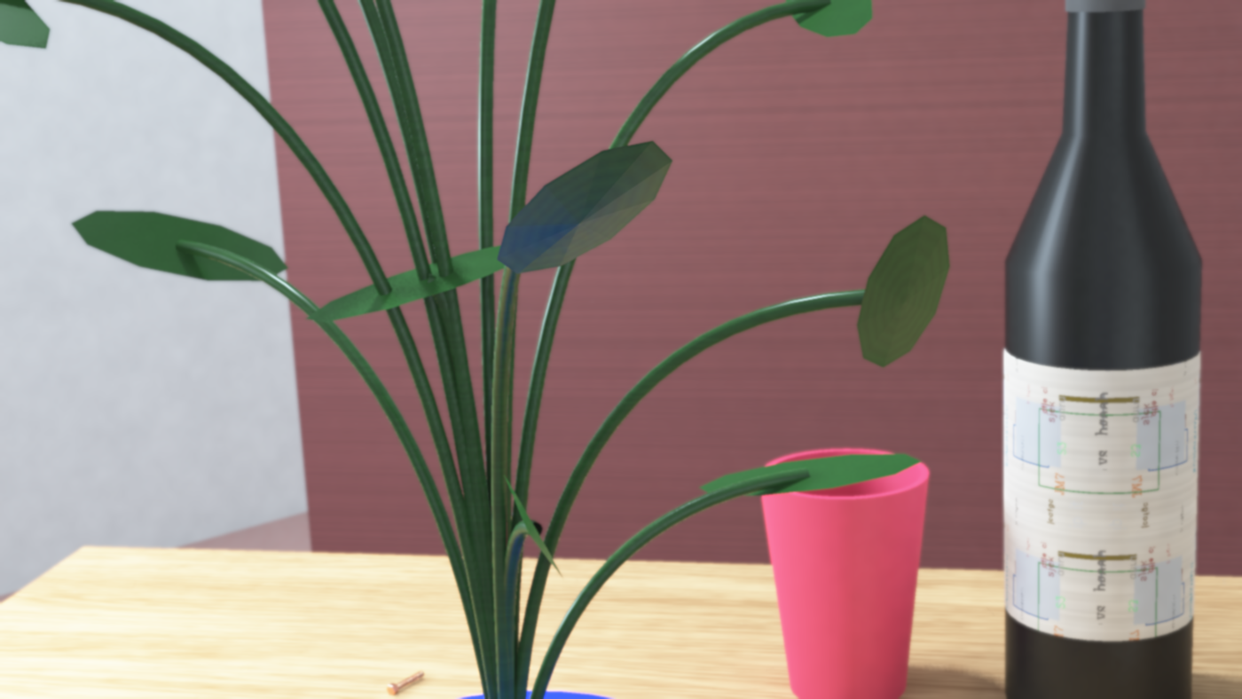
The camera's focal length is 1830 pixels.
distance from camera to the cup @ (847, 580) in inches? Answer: approximately 29.4 in
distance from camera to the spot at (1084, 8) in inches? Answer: approximately 27.3 in
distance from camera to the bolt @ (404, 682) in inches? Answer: approximately 31.9 in
